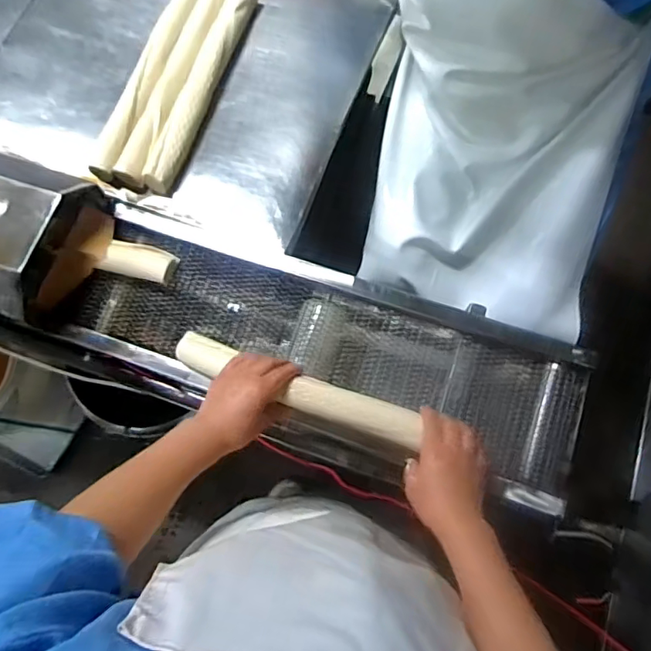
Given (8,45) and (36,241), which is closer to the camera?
(36,241)

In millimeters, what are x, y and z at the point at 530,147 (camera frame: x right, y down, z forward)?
(325, -281, 829)

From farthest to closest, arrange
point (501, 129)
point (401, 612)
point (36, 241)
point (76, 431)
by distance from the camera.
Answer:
point (76, 431) > point (501, 129) > point (36, 241) > point (401, 612)

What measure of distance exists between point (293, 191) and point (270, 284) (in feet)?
0.493

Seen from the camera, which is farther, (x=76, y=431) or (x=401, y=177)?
(x=76, y=431)

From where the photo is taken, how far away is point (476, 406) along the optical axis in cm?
71.1

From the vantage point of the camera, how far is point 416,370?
72.3cm

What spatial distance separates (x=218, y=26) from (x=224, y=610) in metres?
0.851

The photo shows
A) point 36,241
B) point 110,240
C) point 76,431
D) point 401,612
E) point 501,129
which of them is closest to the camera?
point 401,612

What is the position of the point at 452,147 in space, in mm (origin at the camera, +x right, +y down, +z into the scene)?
(212, -297, 876)

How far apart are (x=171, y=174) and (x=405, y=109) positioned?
0.420m

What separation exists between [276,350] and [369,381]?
0.455 feet

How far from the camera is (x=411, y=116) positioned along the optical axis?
2.988ft

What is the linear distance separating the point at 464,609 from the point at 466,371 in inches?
12.39

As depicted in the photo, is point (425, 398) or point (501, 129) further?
point (501, 129)

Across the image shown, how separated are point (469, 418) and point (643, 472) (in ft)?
2.068

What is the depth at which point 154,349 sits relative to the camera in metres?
0.744

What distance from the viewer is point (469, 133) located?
2.808 ft

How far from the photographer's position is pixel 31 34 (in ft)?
2.930

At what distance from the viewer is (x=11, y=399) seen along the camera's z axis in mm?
1211

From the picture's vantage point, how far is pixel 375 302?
74.3cm

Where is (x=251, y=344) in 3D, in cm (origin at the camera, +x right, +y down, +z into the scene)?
(-10.6, 2.8, 74.3)

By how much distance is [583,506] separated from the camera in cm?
126.3
